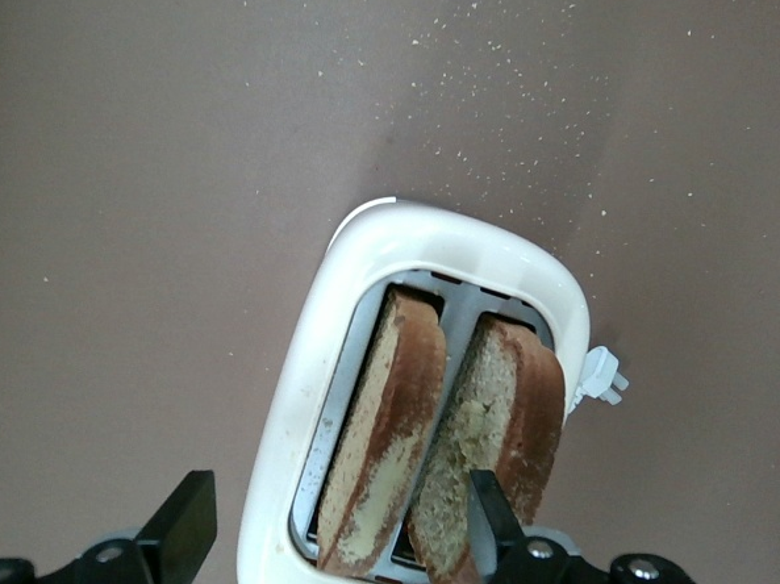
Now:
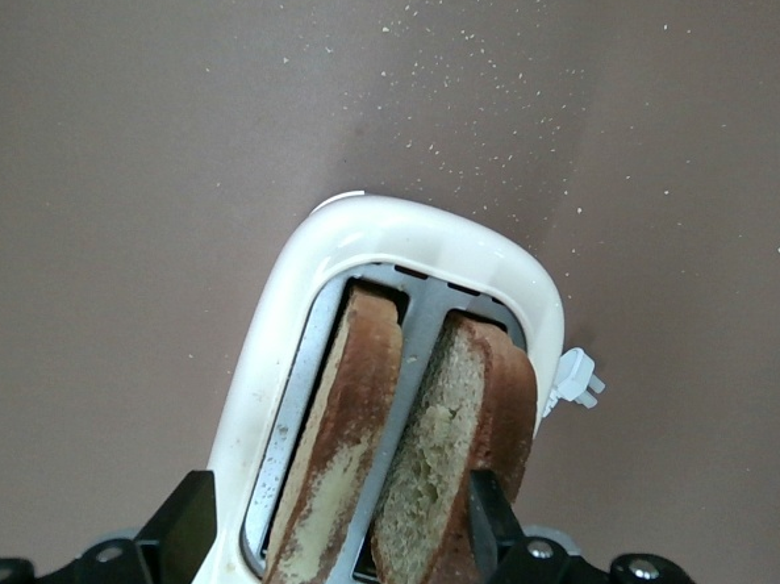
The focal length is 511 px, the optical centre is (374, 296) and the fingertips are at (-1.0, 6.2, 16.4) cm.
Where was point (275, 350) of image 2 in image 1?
[322, 350]
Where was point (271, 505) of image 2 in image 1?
[316, 492]
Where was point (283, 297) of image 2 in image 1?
[328, 301]
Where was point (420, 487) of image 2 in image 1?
[455, 475]
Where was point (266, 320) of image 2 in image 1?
[312, 322]
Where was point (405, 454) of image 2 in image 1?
[440, 446]
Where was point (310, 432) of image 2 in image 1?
[361, 425]
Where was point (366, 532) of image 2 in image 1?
[403, 518]
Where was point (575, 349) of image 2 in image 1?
[599, 347]
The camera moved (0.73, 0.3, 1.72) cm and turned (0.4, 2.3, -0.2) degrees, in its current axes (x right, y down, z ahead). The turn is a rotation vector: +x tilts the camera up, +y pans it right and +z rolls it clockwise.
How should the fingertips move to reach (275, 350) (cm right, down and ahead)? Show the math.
Match in image 1: (322, 350)
Lens distortion: small
With the camera's turn undone = (322, 350) rotated by (-0.4, -2.3, 0.2) degrees = (301, 354)
Shift in x = 301 - 275 = 26 px
Pixels from centre = 301 - 374 = -73 px
Depth = (focal length * move right - pixels from centre * move ahead) / shift = (511 * 0.73 - (-73) * 1.72) / 26 = (373.03 - (-125.56)) / 26 = 498.59 / 26 = 19.2 cm
Right of the camera = (x - centre x) * depth / focal length = (275 - 374) * 19.2 / 511 = -3.7 cm
Down from the camera = (y - centre y) * depth / focal length = (350 - 296) * 19.2 / 511 = 2.0 cm
Offset = (right, down, depth) - fingertips = (-3.7, 2.0, 19.2) - (-1.0, 6.2, 16.4) = (-2.7, -4.2, 2.8) cm
Between the fingers? no
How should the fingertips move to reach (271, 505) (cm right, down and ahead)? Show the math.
Match in image 1: (316, 492)
Lens distortion: small
With the camera's turn undone = (316, 492) rotated by (-0.4, -2.3, 0.2) degrees = (294, 497)
Shift in x = 294 - 271 = 23 px
Pixels from centre = 294 - 374 = -80 px
Depth = (focal length * move right - pixels from centre * move ahead) / shift = (511 * 0.73 - (-80) * 1.72) / 23 = (373.03 - (-137.6)) / 23 = 510.63 / 23 = 22.2 cm
Right of the camera = (x - centre x) * depth / focal length = (271 - 374) * 22.2 / 511 = -4.5 cm
Down from the camera = (y - centre y) * depth / focal length = (505 - 296) * 22.2 / 511 = 9.1 cm
Offset = (right, down, depth) - fingertips = (-4.5, 9.1, 22.2) - (-1.0, 6.2, 16.4) = (-3.5, 2.9, 5.8) cm
Between the fingers? no
